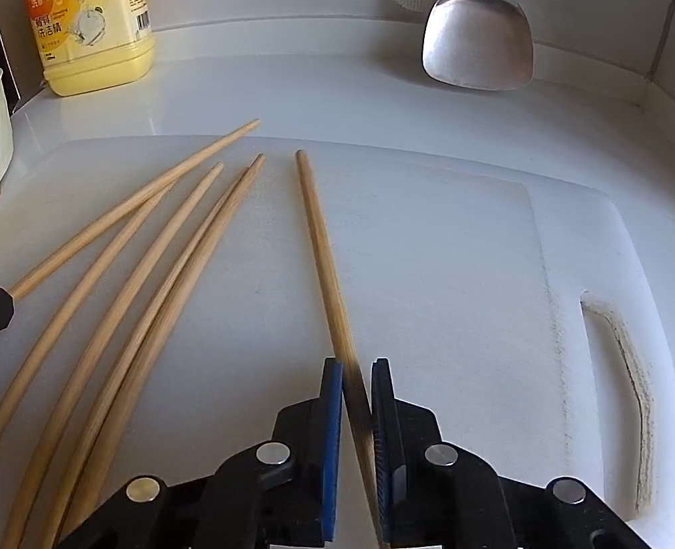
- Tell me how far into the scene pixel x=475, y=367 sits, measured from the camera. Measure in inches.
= 5.3
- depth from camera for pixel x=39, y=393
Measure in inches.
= 4.8
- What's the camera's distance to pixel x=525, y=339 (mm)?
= 140
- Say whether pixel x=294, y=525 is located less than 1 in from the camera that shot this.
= No.
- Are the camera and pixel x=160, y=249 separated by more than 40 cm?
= No.
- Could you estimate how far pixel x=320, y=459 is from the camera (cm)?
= 7.7
